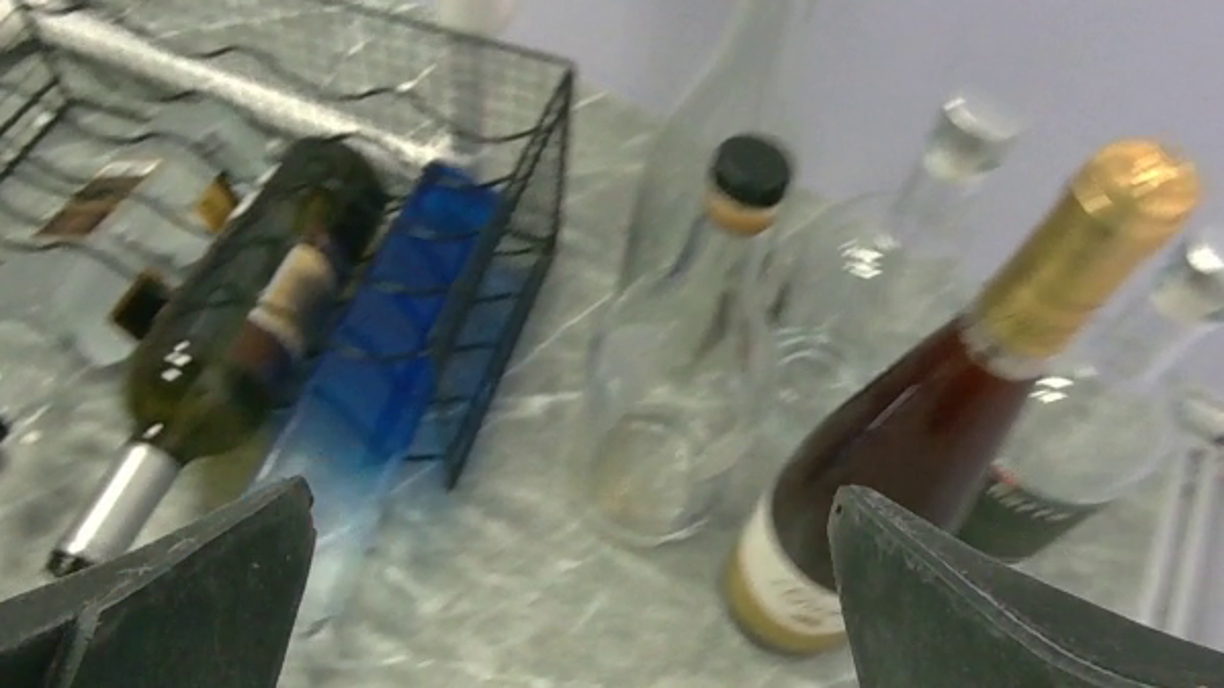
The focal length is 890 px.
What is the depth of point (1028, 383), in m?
0.284
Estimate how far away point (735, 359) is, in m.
0.378
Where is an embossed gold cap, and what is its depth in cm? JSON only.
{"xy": [1130, 197], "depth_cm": 22.0}
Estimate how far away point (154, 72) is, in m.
0.631
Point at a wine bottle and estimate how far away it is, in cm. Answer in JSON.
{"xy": [907, 443], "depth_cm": 32.0}
